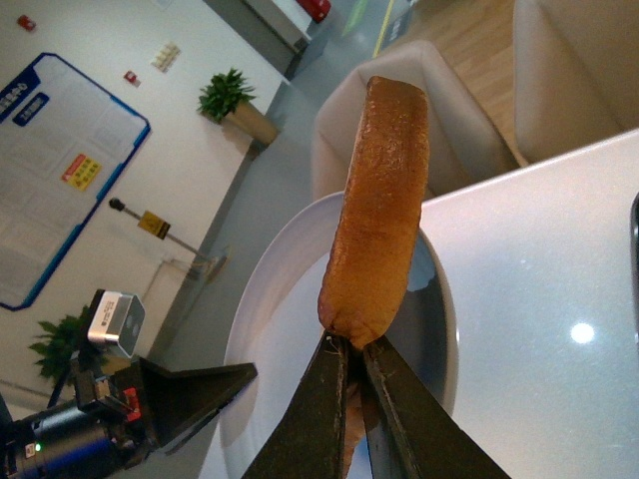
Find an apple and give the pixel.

I can't see the apple here.

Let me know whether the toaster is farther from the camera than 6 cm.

I don't see any toaster in this image.

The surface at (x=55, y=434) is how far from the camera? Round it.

23 cm.

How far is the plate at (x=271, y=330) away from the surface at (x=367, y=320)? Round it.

21 cm.

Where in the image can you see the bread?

(x=379, y=210)

